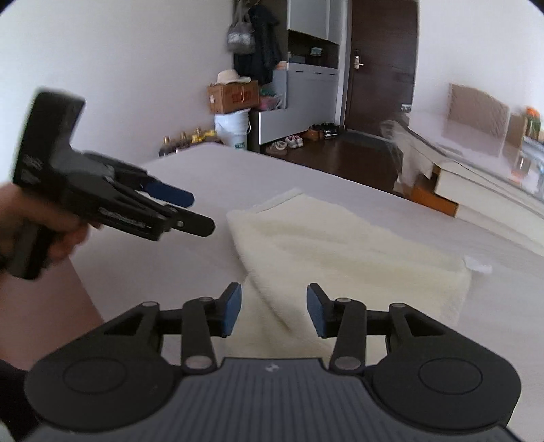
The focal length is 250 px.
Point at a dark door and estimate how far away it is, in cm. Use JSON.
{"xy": [381, 64], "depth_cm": 254.1}
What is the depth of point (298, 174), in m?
0.430
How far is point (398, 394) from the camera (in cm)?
4.0
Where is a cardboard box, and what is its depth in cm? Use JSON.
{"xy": [233, 97], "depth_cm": 182.7}
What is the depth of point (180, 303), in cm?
20.1
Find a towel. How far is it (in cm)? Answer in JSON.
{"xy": [340, 251], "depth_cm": 24.4}
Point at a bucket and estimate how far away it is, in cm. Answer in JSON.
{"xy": [233, 131], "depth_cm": 200.3}
